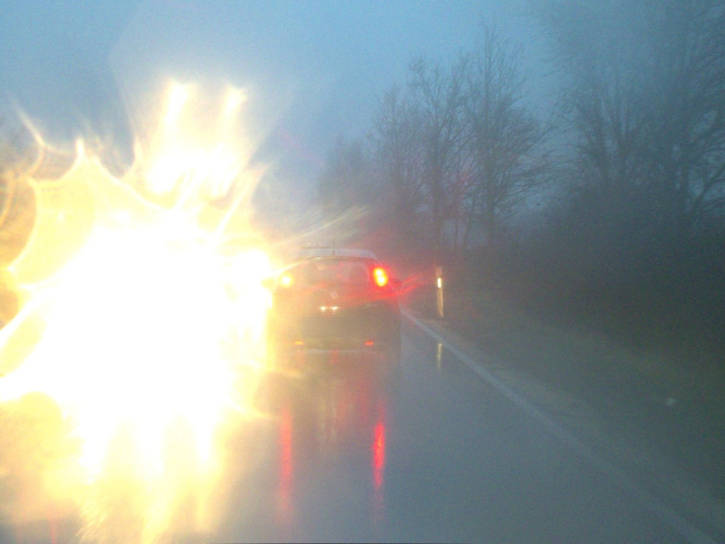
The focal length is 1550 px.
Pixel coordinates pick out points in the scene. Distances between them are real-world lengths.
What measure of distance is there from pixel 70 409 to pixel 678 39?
15.5 metres

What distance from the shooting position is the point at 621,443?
39.9 feet

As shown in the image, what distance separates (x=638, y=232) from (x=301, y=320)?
1170 cm

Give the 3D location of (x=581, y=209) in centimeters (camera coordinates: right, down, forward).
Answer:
(473, -135, 3365)

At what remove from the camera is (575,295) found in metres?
33.0

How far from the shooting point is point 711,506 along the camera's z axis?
954cm

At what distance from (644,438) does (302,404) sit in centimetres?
626

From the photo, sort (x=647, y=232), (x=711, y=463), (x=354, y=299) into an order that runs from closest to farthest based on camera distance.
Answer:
(x=711, y=463) → (x=354, y=299) → (x=647, y=232)

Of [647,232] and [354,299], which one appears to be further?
[647,232]

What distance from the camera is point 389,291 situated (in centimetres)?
1823

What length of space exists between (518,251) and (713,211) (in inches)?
922

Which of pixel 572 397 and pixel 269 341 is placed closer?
pixel 572 397

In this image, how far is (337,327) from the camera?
714 inches

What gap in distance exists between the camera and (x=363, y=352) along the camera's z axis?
59.4 feet

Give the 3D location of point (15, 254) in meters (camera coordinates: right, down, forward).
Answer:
(-7.05, -0.35, 31.39)

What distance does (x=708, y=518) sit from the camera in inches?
358

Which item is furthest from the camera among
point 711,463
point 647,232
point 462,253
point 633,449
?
point 462,253

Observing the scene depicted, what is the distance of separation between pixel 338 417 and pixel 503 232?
33.1 meters

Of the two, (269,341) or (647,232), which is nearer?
(269,341)

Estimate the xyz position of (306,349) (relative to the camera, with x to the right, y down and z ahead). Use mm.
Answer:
(-658, 893, 18102)

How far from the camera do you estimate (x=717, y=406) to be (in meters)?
15.0

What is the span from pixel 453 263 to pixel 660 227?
5.71 meters

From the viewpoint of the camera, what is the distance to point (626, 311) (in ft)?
93.9
